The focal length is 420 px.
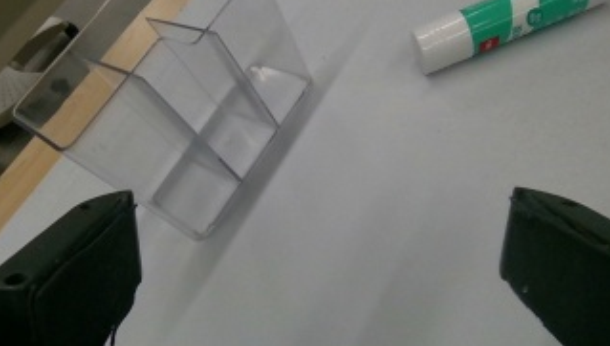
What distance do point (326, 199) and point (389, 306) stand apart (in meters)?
0.065

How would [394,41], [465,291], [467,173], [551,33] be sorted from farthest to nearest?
[394,41] > [551,33] > [467,173] > [465,291]

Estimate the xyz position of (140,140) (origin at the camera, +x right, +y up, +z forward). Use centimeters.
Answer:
(-7.5, 1.5, 18.5)

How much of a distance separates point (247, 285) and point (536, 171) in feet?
0.490

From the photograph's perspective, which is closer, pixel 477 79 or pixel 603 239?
pixel 603 239

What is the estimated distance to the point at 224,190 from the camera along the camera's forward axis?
247mm

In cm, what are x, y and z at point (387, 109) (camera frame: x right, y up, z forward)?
(4.6, 3.6, 24.0)

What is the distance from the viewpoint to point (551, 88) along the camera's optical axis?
213mm

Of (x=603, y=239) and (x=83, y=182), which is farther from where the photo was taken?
(x=83, y=182)

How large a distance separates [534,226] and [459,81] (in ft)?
0.542

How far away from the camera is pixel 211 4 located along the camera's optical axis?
0.232 m

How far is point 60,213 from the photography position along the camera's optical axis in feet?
0.965

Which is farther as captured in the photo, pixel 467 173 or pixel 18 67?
pixel 18 67

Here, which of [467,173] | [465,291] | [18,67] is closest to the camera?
[465,291]

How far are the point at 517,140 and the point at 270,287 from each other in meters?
0.140

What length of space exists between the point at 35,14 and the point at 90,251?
4.732ft

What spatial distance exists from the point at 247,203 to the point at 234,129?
44 millimetres

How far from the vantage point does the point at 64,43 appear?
174.0cm

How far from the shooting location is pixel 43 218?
0.976ft

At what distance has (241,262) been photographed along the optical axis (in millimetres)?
223

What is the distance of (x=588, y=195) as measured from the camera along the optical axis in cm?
18.3

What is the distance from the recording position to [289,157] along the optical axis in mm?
248

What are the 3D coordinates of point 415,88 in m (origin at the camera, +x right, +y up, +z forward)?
(0.062, 0.048, 0.241)
